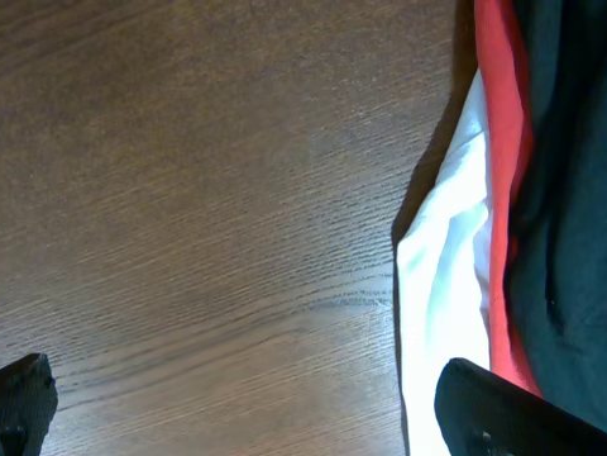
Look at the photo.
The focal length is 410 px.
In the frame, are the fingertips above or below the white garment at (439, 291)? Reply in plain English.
The fingertips appear below the white garment at (439, 291) in the frame.
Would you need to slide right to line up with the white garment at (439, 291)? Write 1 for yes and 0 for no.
1
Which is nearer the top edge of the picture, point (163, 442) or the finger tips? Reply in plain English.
The finger tips are closer to the top edge than point (163, 442).
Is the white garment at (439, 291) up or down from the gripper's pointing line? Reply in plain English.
Shift down.
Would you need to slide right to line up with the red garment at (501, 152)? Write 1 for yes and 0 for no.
1
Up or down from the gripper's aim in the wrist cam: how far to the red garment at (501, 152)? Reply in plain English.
Around 1.0 in up, I think.
